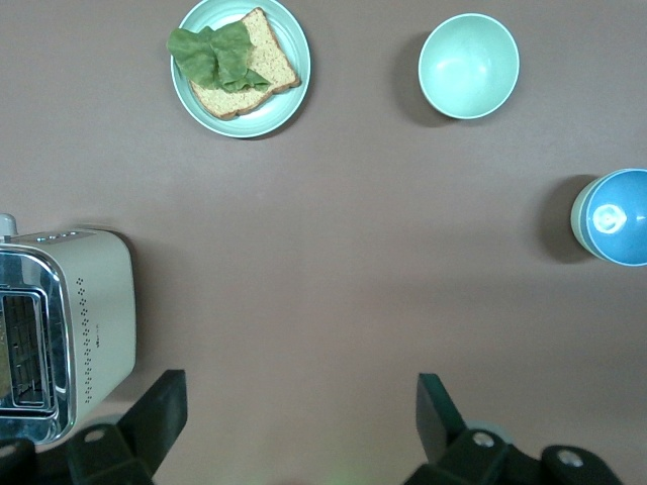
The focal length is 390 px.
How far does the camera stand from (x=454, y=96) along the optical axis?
1.861ft

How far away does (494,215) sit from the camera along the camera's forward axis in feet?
1.988

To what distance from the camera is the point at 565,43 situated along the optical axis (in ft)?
1.859

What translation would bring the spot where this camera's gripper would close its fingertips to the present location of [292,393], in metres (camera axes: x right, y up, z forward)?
(-0.047, -0.184, 0.492)

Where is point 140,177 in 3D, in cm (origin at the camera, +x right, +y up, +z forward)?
(-28.8, 10.7, 60.2)

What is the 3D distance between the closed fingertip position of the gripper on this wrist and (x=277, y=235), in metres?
0.461

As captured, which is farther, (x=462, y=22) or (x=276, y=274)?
(x=276, y=274)

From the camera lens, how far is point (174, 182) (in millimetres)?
603

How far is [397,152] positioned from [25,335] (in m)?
0.557

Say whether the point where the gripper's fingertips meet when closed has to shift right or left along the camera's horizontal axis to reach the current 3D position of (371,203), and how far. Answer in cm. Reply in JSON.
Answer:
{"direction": "right", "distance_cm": 7.9}

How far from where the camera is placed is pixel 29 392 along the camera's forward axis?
49.0cm

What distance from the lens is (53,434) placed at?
0.476 metres

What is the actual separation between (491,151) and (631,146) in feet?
0.692

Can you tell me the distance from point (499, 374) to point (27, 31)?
899 millimetres

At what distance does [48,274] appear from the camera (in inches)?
17.46

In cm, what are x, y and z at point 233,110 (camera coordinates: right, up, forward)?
(-13.5, 19.6, 56.3)

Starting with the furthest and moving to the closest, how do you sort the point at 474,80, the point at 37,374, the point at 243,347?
the point at 243,347, the point at 474,80, the point at 37,374

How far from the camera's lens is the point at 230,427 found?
0.668m

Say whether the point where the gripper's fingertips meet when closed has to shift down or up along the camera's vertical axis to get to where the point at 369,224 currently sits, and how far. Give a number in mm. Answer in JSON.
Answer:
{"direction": "up", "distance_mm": 96}

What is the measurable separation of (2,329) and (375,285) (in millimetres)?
491

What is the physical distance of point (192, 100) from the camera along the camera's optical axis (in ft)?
1.858

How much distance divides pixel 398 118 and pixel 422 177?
0.310ft

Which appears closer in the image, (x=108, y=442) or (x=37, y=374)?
(x=108, y=442)

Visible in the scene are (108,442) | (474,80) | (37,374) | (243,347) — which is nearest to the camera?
(108,442)

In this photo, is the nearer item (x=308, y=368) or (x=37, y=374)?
(x=37, y=374)

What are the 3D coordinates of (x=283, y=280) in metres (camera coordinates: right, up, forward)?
(-0.069, -0.053, 0.625)

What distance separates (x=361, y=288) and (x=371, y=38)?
375mm
